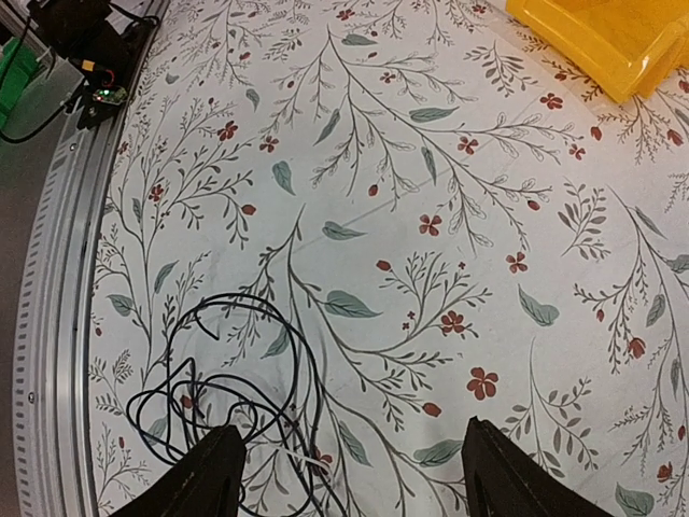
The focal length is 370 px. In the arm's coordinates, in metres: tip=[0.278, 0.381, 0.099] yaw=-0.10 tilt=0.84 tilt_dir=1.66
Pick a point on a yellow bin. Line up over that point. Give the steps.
Yellow bin: at (628, 43)
Spot straight below the gripper: (387, 420)
Offset right in the picture ~ 0.240 m
Offset up in the picture ~ 0.264 m
Picture right, in the arm's axes = (cos(yaw), sin(yaw)) = (cos(-0.10), sin(-0.10)) = (0.995, -0.100)
Picture up, in the arm's axes = (-sin(yaw), cos(yaw)) = (0.100, 0.995)
Move = offset right * picture right + offset up * picture up = 0.240 * (0.995, -0.100) + 0.264 * (0.100, 0.995) = (0.265, 0.239) m
Goal = tip + move = (0.278, 0.381) + (0.265, 0.239) = (0.543, 0.620) m
Length of the move = sqrt(0.265**2 + 0.239**2) = 0.357 m
Lined up already (within 0.02 m)? 0.357 >= 0.02, so no
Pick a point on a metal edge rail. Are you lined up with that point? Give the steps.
Metal edge rail: at (41, 393)
Spot straight below the gripper: (387, 420)
Offset right in the picture ~ -0.298 m
Offset up in the picture ~ -0.010 m (as if seen from straight overhead; perspective puts the point's pixel above the landing spot)
Picture right, in the arm's axes = (cos(yaw), sin(yaw)) = (cos(-0.10), sin(-0.10)) = (0.995, -0.100)
Picture up, in the arm's axes = (-sin(yaw), cos(yaw)) = (0.100, 0.995)
Move = offset right * picture right + offset up * picture up = -0.298 * (0.995, -0.100) + (-0.010) * (0.100, 0.995) = (-0.298, 0.020) m
Goal = tip + move = (0.278, 0.381) + (-0.298, 0.020) = (-0.020, 0.401) m
Length of the move = sqrt((-0.298)**2 + 0.020**2) = 0.299 m
Lined up (within 0.02 m)? 0.299 >= 0.02, so no
